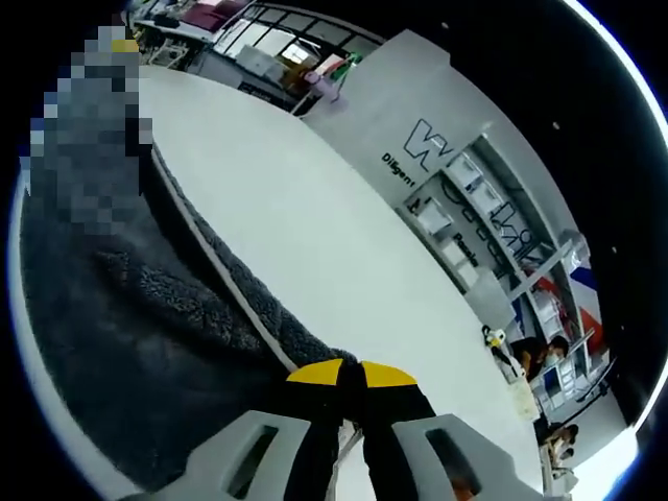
which is deeper the spot at pixel (305, 220) or the spot at pixel (379, 266)
The spot at pixel (379, 266) is further.
Camera-to-spot at pixel (471, 190) range? Answer in m.
Estimated at 1.78 m.
Looking at this photo, what's the depth of the spot at pixel (301, 80)? Answer in m.
It's 2.02 m away.
Distance of the spot at pixel (363, 128) from the lens? Answer in m.
Around 2.33 m.
How far is the spot at pixel (470, 257) from the spot at pixel (478, 261)? Answer in m.
Roughly 0.13 m.
Checking: how far is the spot at pixel (478, 261) from my camera right now? Answer in m.
Estimated at 2.41 m.
Tell me how far into the scene the spot at pixel (470, 257) sits, measured from the camera. Answer in m.
It's about 2.43 m away.
Estimate, in the real 3D scene, the distance from the spot at pixel (363, 128) to the spot at pixel (305, 220). Answer in m.
My estimate is 2.57 m.
